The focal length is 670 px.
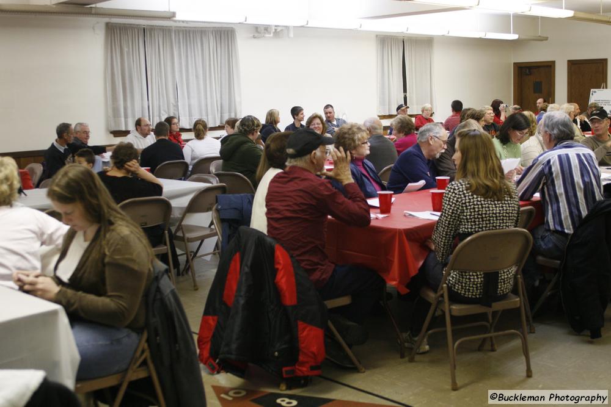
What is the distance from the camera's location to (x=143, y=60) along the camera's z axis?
9.78 metres

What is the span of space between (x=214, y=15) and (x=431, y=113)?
4.64 m

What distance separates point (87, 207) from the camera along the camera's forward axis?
7.48 feet

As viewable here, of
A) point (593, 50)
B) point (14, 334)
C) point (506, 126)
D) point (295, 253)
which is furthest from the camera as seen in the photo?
point (593, 50)

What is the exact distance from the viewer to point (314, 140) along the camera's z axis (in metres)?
3.26

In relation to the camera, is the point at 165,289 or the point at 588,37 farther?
the point at 588,37

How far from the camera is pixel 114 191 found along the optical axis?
4469 mm

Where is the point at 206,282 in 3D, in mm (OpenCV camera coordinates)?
(-753, 602, 5113)

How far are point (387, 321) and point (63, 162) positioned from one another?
4780 mm

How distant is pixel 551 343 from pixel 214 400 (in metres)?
1.84

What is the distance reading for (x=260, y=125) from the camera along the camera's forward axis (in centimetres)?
661

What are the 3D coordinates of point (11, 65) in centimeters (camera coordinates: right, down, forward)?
(-375, -176, 860)

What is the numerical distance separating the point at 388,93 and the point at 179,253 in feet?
27.1

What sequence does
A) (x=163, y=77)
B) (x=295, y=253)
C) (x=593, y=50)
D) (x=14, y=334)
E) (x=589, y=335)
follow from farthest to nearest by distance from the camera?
(x=593, y=50) → (x=163, y=77) → (x=589, y=335) → (x=295, y=253) → (x=14, y=334)

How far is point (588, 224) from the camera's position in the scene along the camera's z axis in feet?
11.9

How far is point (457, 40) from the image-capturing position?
599 inches

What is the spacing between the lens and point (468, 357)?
137 inches

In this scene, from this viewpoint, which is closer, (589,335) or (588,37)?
(589,335)

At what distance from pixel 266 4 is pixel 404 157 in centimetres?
738

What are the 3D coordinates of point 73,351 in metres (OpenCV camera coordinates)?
(-0.71, 0.46, 2.07)

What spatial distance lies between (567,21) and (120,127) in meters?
11.1

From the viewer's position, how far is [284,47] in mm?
11680

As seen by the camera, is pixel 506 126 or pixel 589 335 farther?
pixel 506 126
